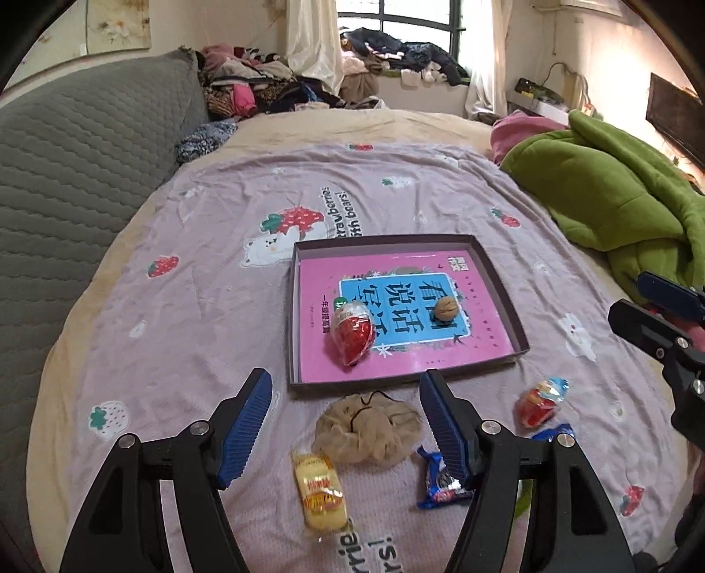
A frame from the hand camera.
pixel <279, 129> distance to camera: 96.6cm
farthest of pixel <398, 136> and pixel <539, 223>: pixel <398, 136>
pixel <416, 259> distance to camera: 41.8cm
